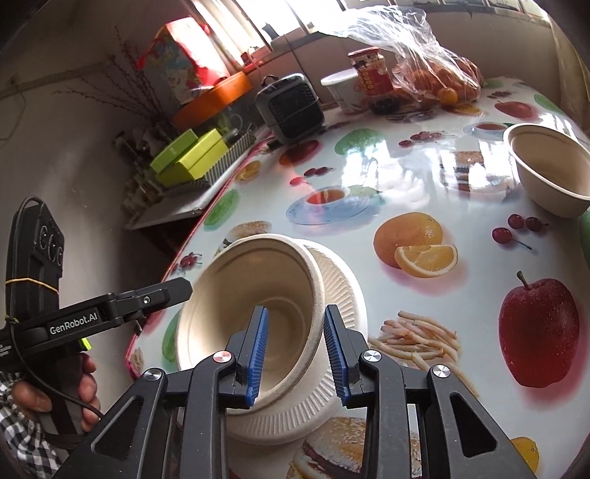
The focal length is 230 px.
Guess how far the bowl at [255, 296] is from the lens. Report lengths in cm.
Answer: I'd estimate 18.4 centimetres.
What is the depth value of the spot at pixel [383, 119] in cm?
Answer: It's roughly 36.8 centimetres from the lens.
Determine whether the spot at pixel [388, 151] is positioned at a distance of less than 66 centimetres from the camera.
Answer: yes
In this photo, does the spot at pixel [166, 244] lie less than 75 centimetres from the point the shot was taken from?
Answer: no
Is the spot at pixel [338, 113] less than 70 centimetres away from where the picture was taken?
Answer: yes
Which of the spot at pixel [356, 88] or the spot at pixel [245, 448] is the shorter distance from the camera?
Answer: Looks like the spot at pixel [245, 448].
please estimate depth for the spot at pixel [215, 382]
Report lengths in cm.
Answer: About 6.2 centimetres from the camera.
